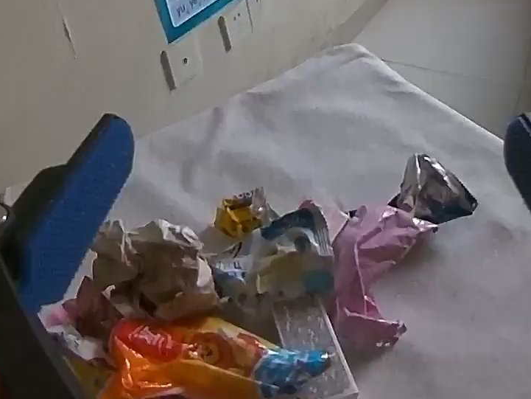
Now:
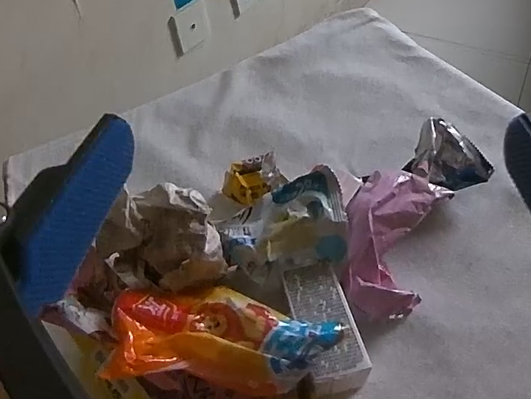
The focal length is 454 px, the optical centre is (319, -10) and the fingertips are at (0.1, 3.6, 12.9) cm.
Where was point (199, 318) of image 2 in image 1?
[193, 347]
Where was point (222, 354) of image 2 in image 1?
[215, 380]
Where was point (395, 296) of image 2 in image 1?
[381, 326]
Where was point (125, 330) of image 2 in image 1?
[122, 358]
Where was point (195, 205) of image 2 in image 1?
[187, 241]
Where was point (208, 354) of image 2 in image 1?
[202, 380]
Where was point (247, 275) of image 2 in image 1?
[238, 306]
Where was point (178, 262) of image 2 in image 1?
[172, 295]
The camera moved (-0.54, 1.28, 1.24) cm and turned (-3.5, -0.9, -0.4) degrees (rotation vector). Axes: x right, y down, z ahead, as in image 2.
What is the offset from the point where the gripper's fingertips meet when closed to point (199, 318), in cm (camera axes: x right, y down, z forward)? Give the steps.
Same point in image 1: (193, 347)
Lens distortion: too large to triangulate
Estimated depth ≈ 20.8 cm
Right of the camera ≈ -7.0 cm
Down from the camera ≈ 19.3 cm
From the fingertips = (right, down, depth) - fingertips = (-7.0, 19.3, 20.8) - (0.1, 3.6, 12.9) = (-7.1, 15.7, 7.9) cm
Between the fingers? no
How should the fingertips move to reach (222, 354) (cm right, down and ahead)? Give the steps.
Same point in image 1: (215, 380)
Lens distortion: too large to triangulate
Estimated depth ≈ 18.6 cm
Right of the camera ≈ -5.4 cm
Down from the camera ≈ 20.1 cm
From the fingertips = (right, down, depth) - fingertips = (-5.4, 20.1, 18.6) - (0.1, 3.6, 12.9) = (-5.5, 16.5, 5.7) cm
Between the fingers? no
